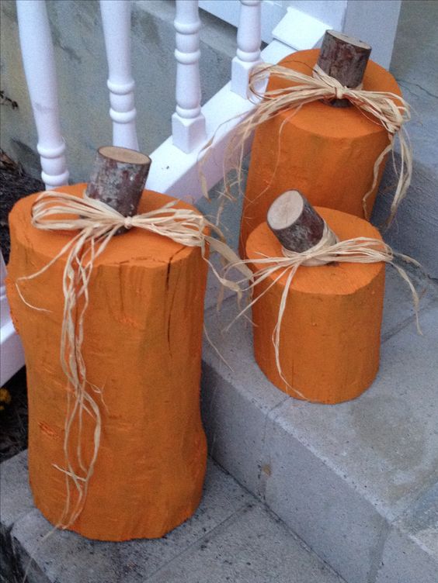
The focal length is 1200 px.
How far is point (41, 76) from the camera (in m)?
1.516
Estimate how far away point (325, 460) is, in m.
1.430
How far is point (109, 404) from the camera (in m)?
1.401
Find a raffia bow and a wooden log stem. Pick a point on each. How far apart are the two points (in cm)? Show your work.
Raffia bow: at (76, 288), depth: about 129.3 cm
Wooden log stem: at (343, 61), depth: about 149.8 cm
Offset across the image: about 41.9 cm
Depth offset = 149.8 - 129.3 = 20.5 cm
Distance = sqrt(offset across the image^2 + depth offset^2) = sqrt(41.9^2 + 20.5^2) = 46.6 cm
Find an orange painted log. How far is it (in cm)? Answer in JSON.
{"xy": [126, 370], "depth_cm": 136.8}
